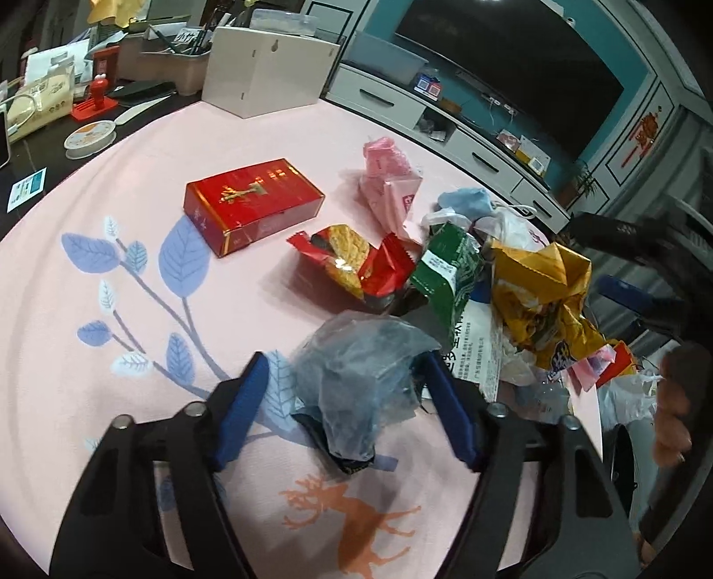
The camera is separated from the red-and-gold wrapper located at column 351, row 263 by 0.148m.
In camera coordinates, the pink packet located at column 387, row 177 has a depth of 0.206m.
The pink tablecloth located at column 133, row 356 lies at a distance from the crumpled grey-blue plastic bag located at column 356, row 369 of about 0.113m.
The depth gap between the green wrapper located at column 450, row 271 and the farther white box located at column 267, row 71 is 0.090m.
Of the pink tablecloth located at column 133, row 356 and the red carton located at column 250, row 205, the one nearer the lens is the pink tablecloth.
